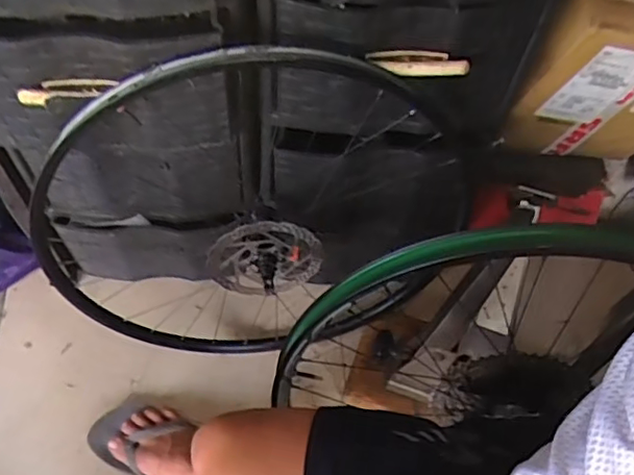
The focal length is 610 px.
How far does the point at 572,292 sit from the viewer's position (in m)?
1.099

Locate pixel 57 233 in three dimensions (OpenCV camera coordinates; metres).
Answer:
(-0.418, -0.006, 0.976)

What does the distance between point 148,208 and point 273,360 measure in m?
0.338

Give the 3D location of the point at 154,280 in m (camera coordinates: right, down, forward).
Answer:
(-0.289, 0.077, 1.080)

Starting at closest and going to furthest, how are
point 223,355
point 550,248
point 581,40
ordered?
point 550,248 < point 581,40 < point 223,355

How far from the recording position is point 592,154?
3.388ft

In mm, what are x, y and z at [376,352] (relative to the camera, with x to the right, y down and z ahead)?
(94, 181, 952)

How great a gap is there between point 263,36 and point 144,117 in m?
0.164

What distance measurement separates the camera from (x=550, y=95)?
851mm

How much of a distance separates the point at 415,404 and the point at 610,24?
607 millimetres

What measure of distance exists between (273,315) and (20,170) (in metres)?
0.469

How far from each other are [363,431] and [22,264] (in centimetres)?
79.7

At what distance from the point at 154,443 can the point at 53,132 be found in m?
0.493

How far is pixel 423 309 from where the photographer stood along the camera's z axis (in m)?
1.047

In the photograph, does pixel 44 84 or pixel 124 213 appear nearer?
pixel 44 84

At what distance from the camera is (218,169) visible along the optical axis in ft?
2.803

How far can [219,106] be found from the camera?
0.719 m

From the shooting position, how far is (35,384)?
3.368 feet

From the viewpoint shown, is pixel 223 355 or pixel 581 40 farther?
pixel 223 355

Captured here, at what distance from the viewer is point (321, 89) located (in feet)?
2.432

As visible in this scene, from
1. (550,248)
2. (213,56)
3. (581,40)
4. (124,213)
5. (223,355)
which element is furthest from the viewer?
(223,355)

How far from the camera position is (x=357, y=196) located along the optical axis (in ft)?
2.834
